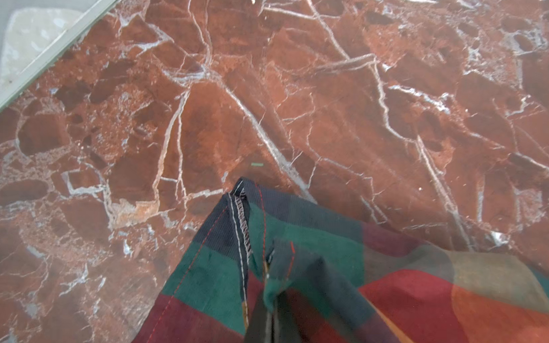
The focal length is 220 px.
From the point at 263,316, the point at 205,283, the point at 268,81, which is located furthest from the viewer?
the point at 268,81

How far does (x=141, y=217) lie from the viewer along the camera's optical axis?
0.528ft

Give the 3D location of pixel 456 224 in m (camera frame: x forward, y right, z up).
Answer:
(0.171, 0.139, -0.038)

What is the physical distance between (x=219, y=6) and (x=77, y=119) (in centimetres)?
15.3

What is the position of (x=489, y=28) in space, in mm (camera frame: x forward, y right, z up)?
(224, 212, 132)

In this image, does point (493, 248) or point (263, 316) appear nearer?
point (263, 316)

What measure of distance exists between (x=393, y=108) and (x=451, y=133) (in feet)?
0.17

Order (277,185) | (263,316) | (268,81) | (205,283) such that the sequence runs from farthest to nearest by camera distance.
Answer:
(268,81) > (277,185) > (205,283) > (263,316)

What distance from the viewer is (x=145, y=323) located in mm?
142

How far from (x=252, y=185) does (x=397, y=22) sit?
20.4 centimetres

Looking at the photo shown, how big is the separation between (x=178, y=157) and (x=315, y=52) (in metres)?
0.15

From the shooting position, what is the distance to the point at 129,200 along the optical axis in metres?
0.16

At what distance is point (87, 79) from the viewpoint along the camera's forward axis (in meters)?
0.19

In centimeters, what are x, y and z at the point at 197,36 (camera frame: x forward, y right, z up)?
(20.4, -6.9, 11.3)

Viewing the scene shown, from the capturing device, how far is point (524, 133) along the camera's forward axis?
0.640 feet

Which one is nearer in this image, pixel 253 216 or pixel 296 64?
pixel 253 216

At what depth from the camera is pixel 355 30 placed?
0.21 meters

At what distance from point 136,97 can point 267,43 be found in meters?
0.12

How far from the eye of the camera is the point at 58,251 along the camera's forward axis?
0.500 ft

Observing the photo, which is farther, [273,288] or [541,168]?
[541,168]

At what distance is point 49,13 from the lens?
0.781 feet

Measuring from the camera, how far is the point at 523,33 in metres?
0.23

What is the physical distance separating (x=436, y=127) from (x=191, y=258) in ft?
0.71
